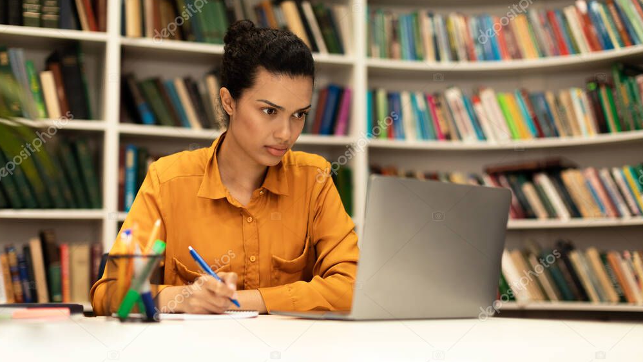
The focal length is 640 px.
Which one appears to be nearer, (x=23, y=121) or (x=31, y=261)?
(x=23, y=121)

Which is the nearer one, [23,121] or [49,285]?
[23,121]

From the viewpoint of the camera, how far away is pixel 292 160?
1726mm

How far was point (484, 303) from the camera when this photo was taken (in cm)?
117

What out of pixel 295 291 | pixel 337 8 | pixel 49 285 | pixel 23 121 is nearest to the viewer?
pixel 23 121

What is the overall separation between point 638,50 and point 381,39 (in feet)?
3.64

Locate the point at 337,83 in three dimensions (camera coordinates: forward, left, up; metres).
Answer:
(3.13, -0.08, 0.48)

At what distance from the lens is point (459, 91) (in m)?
2.99

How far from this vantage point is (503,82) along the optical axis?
323 cm

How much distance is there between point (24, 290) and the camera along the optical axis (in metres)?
2.43

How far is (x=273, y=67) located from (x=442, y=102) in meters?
1.58

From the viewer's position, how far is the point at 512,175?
2921mm

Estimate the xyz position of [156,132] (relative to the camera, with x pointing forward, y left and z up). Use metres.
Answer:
(2.64, 0.68, 0.20)

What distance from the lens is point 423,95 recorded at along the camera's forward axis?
301 centimetres

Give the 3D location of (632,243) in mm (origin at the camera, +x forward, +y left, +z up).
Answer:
(2922, -1427, -287)

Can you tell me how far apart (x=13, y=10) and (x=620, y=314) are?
286 cm

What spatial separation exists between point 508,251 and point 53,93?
6.85ft

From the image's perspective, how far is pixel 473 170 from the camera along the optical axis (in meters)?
3.21

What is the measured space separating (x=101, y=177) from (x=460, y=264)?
6.37 feet

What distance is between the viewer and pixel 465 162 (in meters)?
3.22

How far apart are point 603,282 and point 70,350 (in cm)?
255

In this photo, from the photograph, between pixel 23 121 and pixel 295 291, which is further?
pixel 295 291

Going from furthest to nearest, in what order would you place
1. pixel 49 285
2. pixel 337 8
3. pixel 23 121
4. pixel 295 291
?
pixel 337 8 → pixel 49 285 → pixel 295 291 → pixel 23 121
